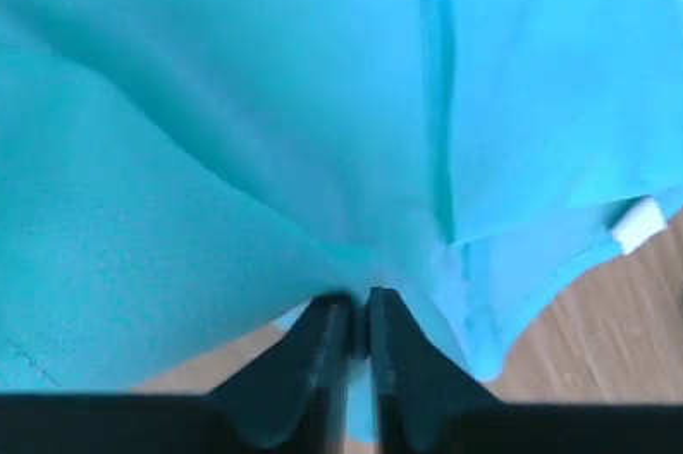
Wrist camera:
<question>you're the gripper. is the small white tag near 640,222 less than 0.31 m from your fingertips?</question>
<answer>Yes.</answer>
